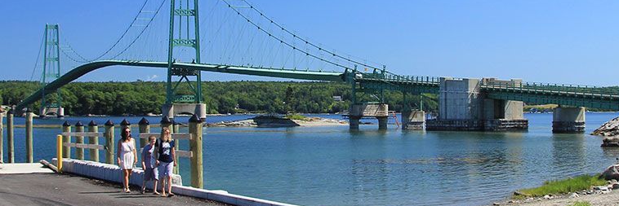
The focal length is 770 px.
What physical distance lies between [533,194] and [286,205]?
12678 mm

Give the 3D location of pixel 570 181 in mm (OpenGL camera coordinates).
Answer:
(8174, -2458, -23703)

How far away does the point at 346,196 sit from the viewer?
24.3m

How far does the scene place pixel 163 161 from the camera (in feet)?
47.6

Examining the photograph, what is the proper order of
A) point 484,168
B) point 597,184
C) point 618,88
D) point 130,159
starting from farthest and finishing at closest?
point 618,88
point 484,168
point 597,184
point 130,159

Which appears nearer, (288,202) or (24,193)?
(24,193)

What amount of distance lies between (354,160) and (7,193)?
28.6 m

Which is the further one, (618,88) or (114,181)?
(618,88)

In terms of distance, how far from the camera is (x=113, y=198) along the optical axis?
14366mm

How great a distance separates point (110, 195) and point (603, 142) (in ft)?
148

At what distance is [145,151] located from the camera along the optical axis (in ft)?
48.7

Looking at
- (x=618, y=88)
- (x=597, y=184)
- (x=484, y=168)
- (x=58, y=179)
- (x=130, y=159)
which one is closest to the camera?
(x=130, y=159)

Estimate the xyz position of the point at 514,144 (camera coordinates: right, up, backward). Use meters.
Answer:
(15.63, -3.17, -57.73)

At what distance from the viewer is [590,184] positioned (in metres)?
22.6

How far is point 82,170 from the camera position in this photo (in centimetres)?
1973

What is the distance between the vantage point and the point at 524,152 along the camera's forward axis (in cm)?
4753

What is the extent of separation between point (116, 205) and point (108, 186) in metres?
3.62

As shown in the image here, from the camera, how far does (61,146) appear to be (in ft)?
70.2

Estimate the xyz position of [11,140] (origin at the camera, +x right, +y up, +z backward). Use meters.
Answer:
(-14.04, -1.75, -37.67)

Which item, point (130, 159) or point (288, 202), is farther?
point (288, 202)

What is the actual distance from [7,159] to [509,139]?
4111cm

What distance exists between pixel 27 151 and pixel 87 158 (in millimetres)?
8311

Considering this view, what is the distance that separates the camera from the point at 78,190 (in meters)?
16.1
